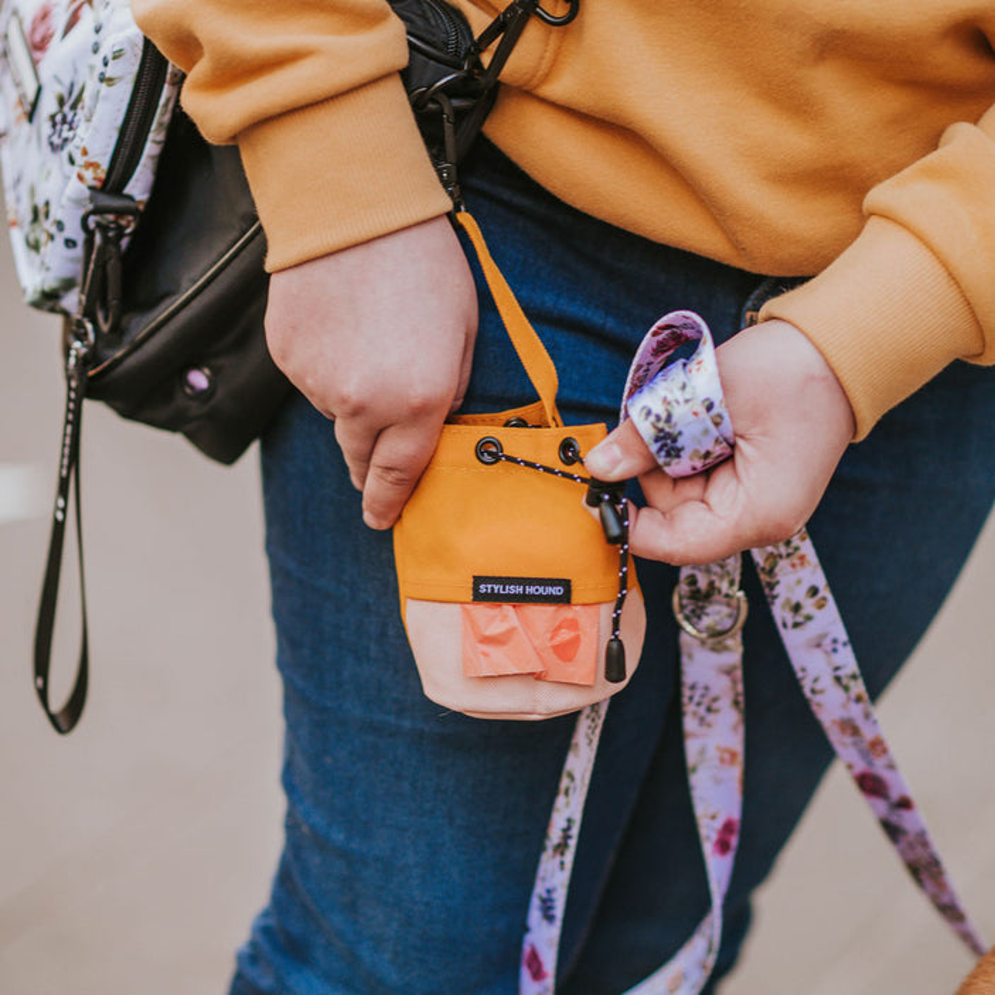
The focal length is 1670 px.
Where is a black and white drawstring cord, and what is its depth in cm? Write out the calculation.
Position in the image: (609, 527)
Opposite edges: (493, 436), (623, 680)
Apparent size = √((623 - 493)² + (680 - 436)²) = 276 px
Physical size ≈ 11.0 cm
Distance = focal length · physical size / apparent size = 1670 · 11.0 / 276 = 66.6 cm
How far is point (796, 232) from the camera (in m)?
0.688
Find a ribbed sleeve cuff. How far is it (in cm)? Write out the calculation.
Position in the image: (882, 319)
Opposite edges: (834, 262), (933, 375)
Apparent size = √((933 - 834)² + (375 - 262)²) = 150 px
Physical size ≈ 5.8 cm
Distance = focal length · physical size / apparent size = 1670 · 5.8 / 150 = 64.6 cm
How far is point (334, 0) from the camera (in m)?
0.637
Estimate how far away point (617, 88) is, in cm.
65.8
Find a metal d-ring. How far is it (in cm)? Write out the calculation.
Position in the image: (711, 636)
Opposite edges: (674, 616), (745, 619)
Apparent size = √((745 - 674)² + (619 - 616)²) = 71 px
Physical size ≈ 3.2 cm
Distance = focal length · physical size / apparent size = 1670 · 3.2 / 71 = 75.3 cm
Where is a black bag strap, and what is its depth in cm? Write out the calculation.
Position in the image: (57, 544)
Opposite edges: (57, 731), (77, 320)
Apparent size = √((77 - 57)² + (731 - 320)²) = 411 px
Physical size ≈ 19.8 cm
Distance = focal length · physical size / apparent size = 1670 · 19.8 / 411 = 80.5 cm
